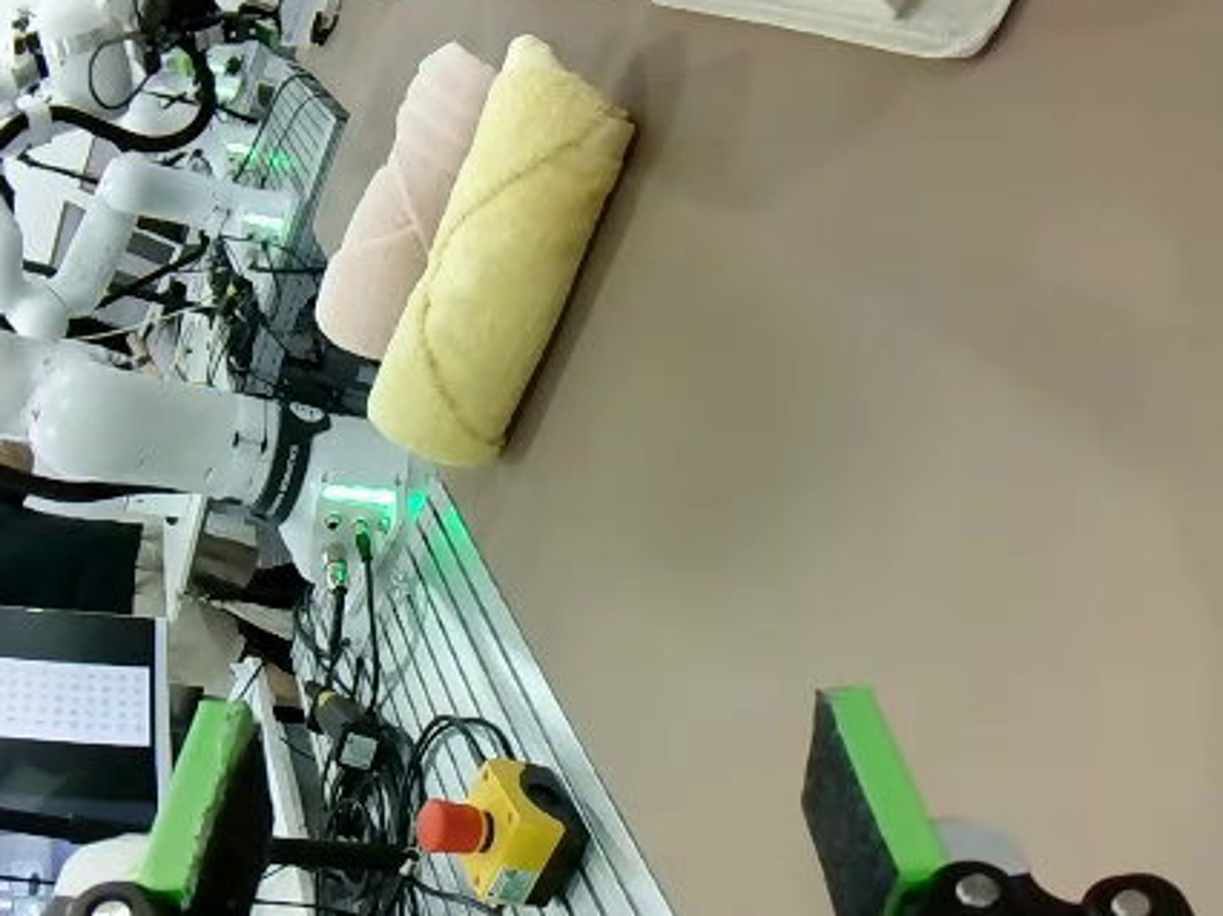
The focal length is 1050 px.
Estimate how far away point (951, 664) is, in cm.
28.9
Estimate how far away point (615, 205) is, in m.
0.537
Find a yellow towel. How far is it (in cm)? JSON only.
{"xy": [538, 173], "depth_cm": 50.3}
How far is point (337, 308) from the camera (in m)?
0.699
